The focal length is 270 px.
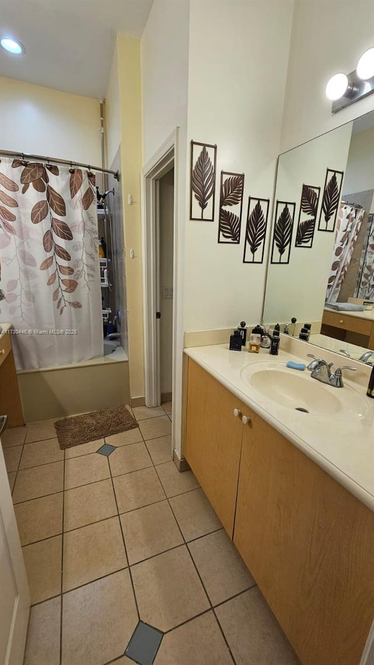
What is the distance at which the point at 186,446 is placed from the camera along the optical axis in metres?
1.74

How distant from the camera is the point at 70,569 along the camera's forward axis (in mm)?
1230

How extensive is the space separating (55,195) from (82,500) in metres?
2.14

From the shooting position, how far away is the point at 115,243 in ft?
8.42

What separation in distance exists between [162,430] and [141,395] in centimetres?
46

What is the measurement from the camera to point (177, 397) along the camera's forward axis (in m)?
1.76

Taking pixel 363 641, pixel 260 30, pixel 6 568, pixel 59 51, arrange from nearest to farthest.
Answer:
pixel 363 641, pixel 6 568, pixel 260 30, pixel 59 51

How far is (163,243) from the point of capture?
2.32 m

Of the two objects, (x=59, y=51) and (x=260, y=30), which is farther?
(x=59, y=51)

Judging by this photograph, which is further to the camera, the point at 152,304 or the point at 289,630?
the point at 152,304

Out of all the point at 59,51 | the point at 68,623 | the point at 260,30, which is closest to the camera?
the point at 68,623

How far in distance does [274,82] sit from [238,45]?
0.86 feet

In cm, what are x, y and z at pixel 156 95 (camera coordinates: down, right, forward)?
(-149, -19, 168)

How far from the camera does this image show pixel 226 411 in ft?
4.01

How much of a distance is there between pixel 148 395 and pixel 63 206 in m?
1.75

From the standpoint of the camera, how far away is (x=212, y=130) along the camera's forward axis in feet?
4.44

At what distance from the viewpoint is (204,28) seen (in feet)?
4.04

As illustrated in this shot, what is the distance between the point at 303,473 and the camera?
0.80 m

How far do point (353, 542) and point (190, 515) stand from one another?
1.07 metres

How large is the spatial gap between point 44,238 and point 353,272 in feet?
6.89

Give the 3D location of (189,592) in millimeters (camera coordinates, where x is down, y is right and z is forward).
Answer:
(1129, 11, 1157)

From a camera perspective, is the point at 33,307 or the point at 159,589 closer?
the point at 159,589

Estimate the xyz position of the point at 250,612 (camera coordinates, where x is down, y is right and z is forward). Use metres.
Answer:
(1.16, 0.26, 1.10)
